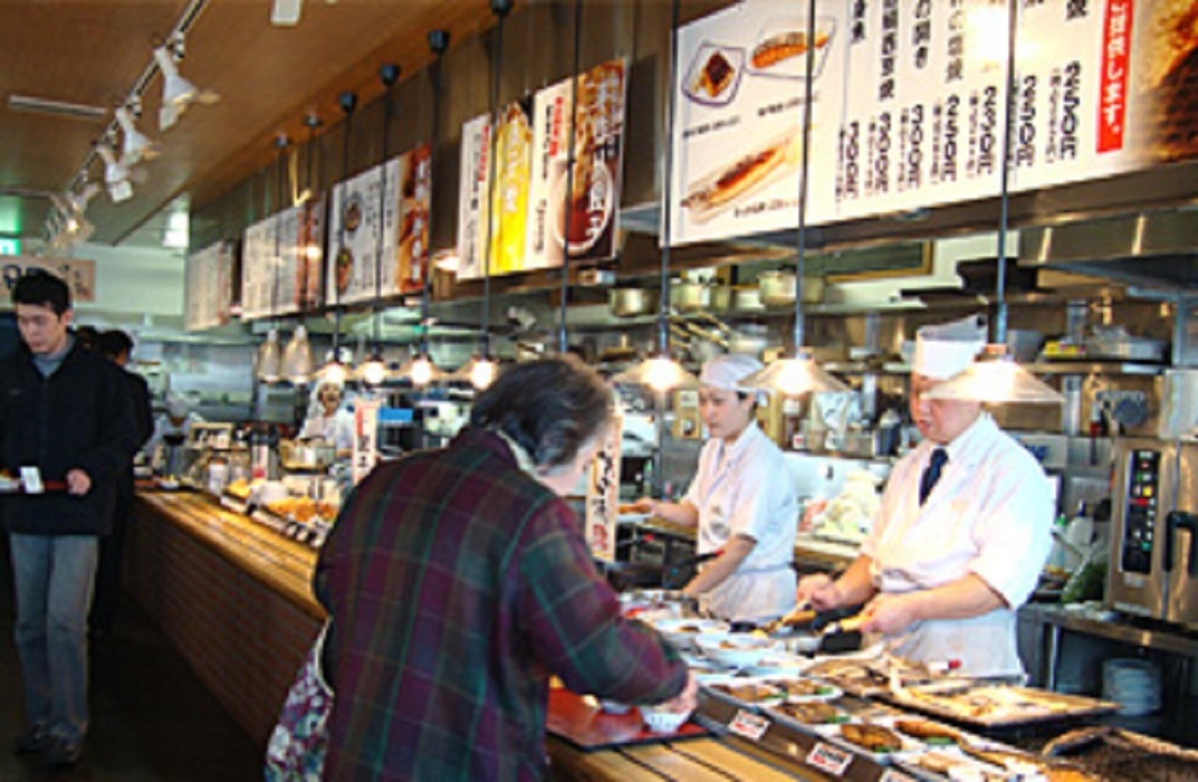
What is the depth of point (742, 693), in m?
2.883
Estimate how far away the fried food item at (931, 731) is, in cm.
255.3
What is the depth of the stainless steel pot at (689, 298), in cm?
854.7
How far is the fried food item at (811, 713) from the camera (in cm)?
267.6
